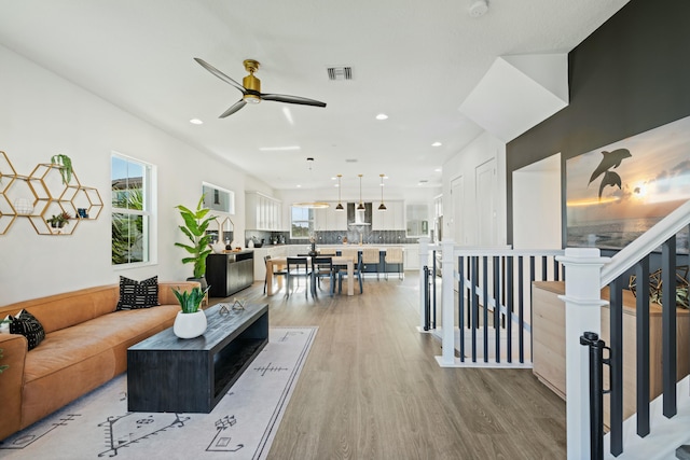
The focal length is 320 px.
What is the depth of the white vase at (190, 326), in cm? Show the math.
Edge pixels: (173, 324), (207, 324)
True size: about 25.9 cm
Size in the image = 207 - 173 = 34 px
Distance = focal length * true size / size in the image = 320 * 25.9 / 34 = 243.8 cm
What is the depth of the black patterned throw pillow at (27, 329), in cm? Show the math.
Edge pixels: (13, 316), (40, 343)
True size: about 28.6 cm
Size in the image = sqrt((40 - 13)^2 + (343 - 316)^2) = 38 px
Distance = focal length * true size / size in the image = 320 * 28.6 / 38 = 240.8 cm
